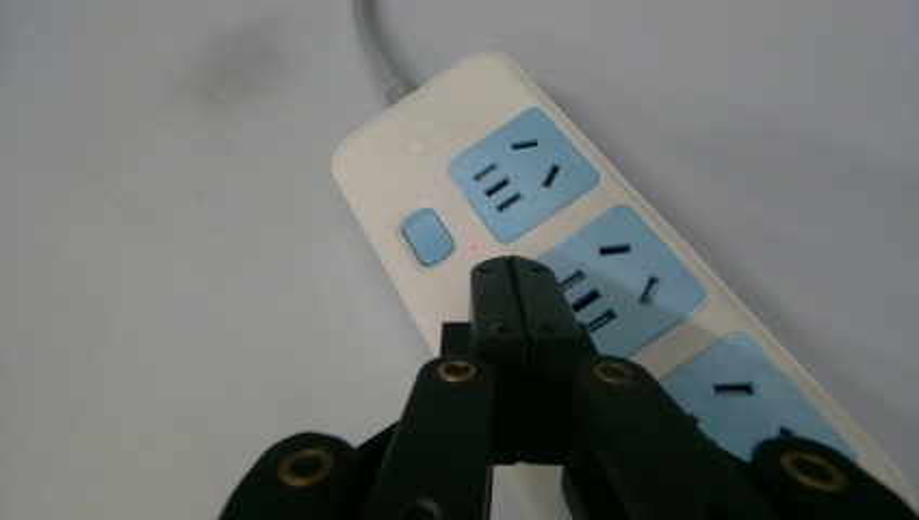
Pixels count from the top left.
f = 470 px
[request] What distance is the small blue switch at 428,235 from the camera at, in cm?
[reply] 13.8 centimetres
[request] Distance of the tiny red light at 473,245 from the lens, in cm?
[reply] 13.3 centimetres
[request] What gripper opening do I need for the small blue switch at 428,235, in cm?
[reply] 1.1 centimetres
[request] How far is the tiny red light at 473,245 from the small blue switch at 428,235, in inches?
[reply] 0.6 inches
